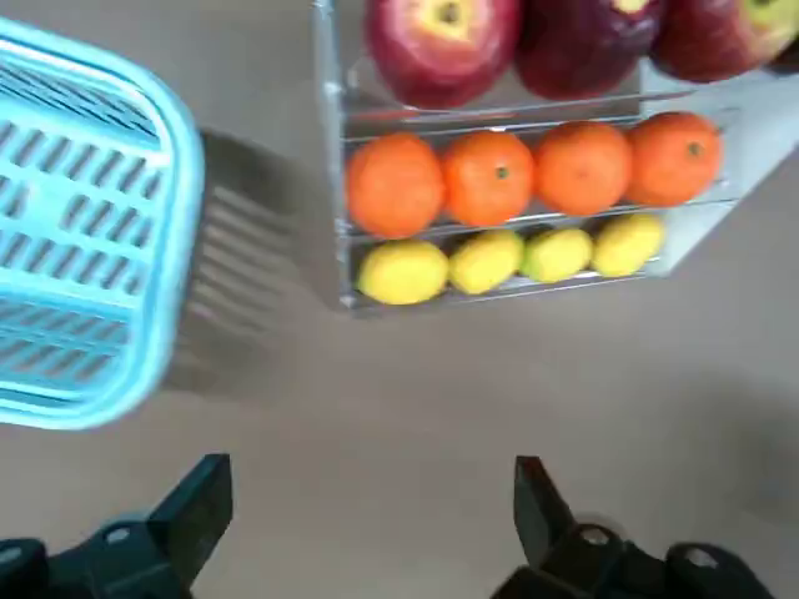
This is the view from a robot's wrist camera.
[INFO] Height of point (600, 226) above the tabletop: 2.1 cm
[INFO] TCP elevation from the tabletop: 35.2 cm
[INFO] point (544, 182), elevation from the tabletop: 14.5 cm
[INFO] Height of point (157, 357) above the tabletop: 17.5 cm
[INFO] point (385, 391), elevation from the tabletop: 0.0 cm
